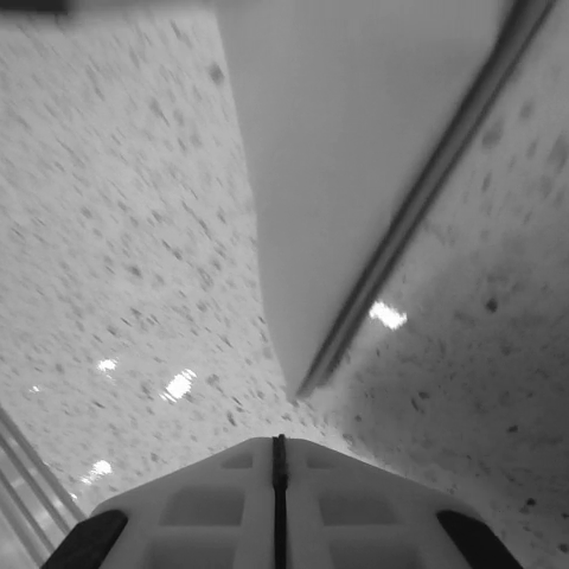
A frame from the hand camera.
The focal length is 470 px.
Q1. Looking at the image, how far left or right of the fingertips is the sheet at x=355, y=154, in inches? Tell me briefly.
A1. Close to 0.6 in right.

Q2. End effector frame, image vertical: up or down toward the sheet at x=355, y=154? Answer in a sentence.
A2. Nudge it up.

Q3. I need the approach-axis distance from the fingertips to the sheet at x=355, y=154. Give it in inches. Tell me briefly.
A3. 0.9 in.

